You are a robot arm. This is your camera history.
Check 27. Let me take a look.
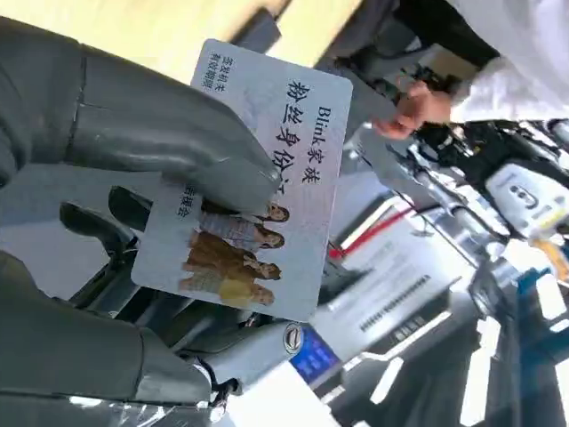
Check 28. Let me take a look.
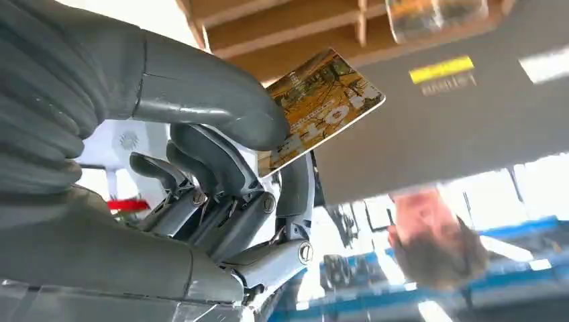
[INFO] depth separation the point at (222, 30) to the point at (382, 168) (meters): 0.14
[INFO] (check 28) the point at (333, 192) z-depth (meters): 0.33
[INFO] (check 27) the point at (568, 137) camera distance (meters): 1.80
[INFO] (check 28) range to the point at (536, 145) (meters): 0.30
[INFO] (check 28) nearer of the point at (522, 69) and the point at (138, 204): point at (522, 69)
